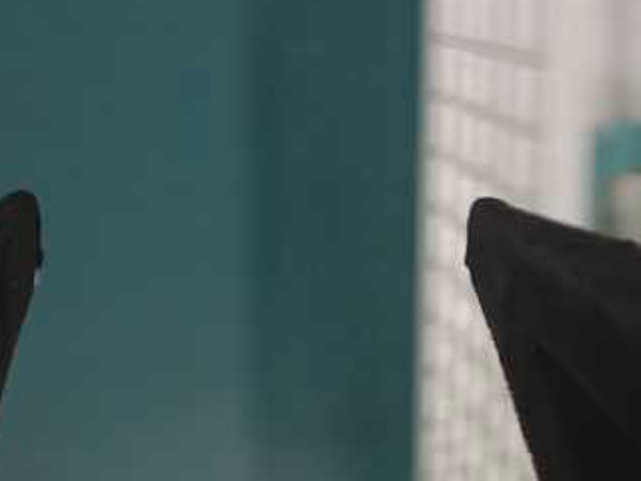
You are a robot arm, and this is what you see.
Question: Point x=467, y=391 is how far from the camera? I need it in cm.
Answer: about 34.4 cm

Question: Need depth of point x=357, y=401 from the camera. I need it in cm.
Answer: about 38.9 cm

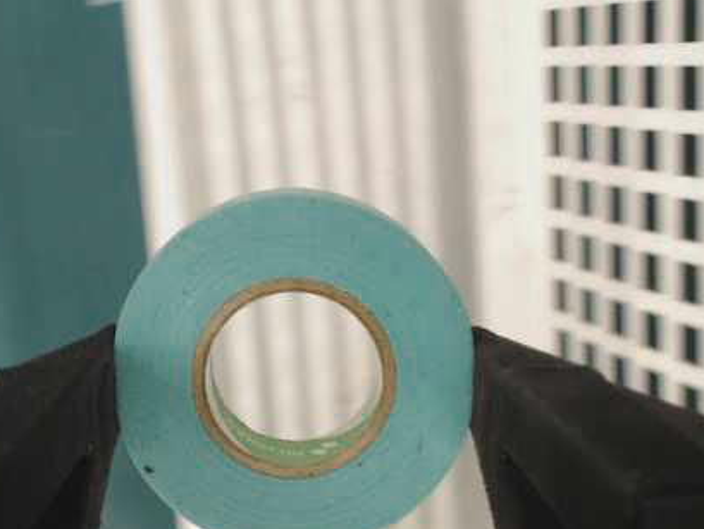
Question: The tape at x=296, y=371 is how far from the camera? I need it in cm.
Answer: about 34.5 cm

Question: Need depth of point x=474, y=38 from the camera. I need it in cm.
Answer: about 34.1 cm

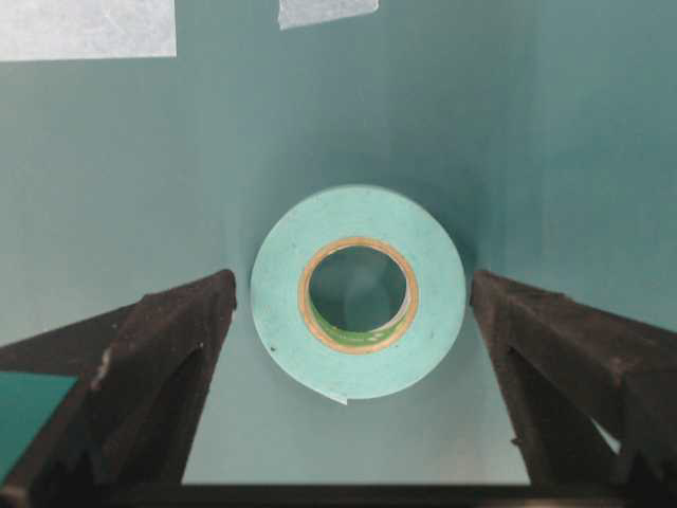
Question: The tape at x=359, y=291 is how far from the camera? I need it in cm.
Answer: about 18.1 cm

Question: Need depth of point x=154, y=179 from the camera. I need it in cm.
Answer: about 17.7 cm

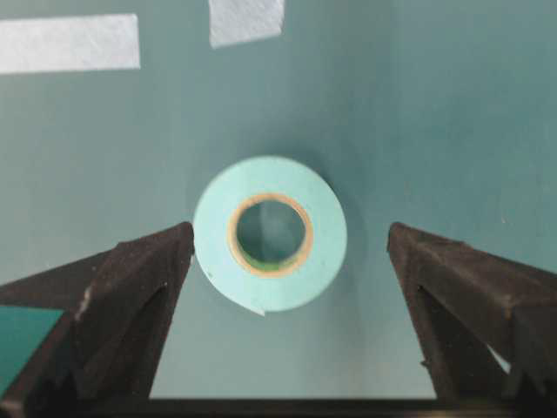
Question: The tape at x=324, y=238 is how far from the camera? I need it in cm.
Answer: about 19.5 cm

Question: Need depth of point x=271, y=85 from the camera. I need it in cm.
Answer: about 19.9 cm

